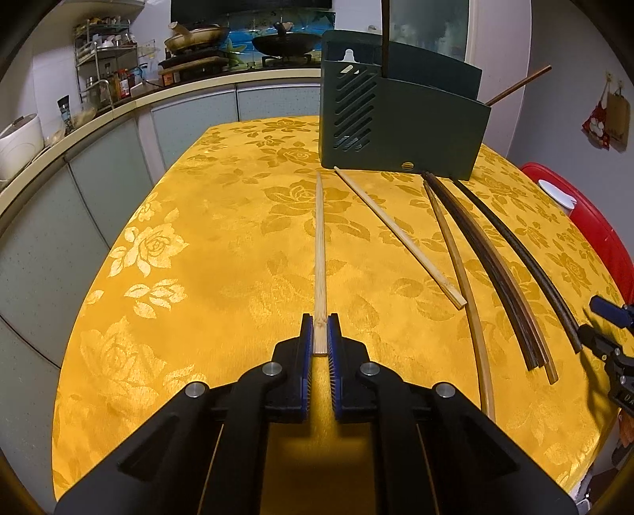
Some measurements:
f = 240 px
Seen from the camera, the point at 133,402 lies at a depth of 9.0 centimeters.
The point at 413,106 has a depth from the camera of 21.0 centimeters.
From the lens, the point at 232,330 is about 12.9 centimeters away.
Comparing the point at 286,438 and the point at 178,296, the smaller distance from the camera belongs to the point at 286,438.
